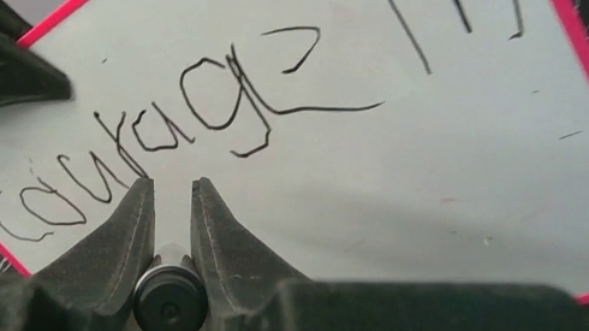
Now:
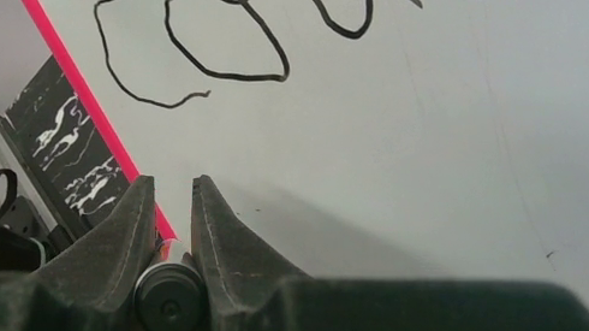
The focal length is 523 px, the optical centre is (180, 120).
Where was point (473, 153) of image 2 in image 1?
[177, 237]
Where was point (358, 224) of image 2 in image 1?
hidden
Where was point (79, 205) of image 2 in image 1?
hidden
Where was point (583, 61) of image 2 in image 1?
hidden
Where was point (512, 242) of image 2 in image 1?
hidden
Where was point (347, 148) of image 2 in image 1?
hidden
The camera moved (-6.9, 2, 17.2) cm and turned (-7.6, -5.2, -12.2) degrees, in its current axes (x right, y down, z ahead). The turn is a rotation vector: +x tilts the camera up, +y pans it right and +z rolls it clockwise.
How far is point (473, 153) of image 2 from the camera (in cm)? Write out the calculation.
In image 1: (177, 237)
Lens distortion: small
With the camera's turn undone = (177, 237) rotated by (7.6, 5.2, 12.2) degrees = (207, 168)
Disparity in x = 207 − 473 = -266 px
Pixels from centre = 207 − 180 = 27 px
Depth = (focal length × move right − pixels from centre × move ahead) ÷ disparity = (523 × (-6.9) − 27 × 17.2) ÷ (-266) = (-3608.7 − 464.4) ÷ (-266) = -4073.1 ÷ (-266) = 15.3 cm
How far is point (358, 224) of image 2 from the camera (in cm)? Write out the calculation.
In image 1: hidden, so can't triangulate
Depth ≈ 17.8 cm
